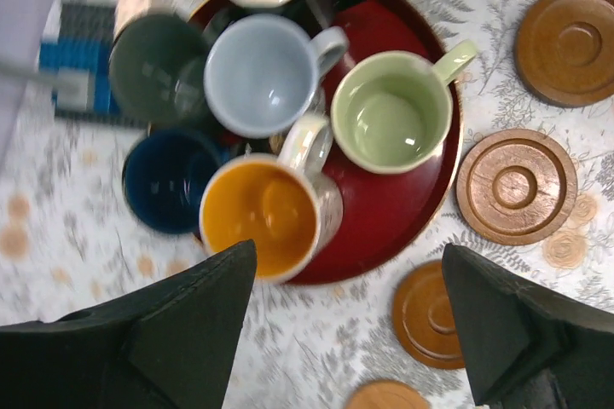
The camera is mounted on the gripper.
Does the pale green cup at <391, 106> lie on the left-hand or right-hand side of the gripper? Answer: Right.
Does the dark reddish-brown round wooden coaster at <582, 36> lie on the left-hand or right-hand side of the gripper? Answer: Right.
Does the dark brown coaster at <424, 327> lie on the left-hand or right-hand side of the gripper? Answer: Right.
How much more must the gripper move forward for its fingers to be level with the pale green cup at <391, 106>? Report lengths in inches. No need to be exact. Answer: 9 in.
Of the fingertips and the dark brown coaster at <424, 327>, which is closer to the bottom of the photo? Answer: The dark brown coaster at <424, 327>.
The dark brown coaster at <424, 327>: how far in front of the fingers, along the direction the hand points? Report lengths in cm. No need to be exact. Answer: 6 cm.
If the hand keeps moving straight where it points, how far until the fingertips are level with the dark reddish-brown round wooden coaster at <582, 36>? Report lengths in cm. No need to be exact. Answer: 25 cm.
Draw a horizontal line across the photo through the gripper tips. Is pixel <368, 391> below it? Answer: Yes.
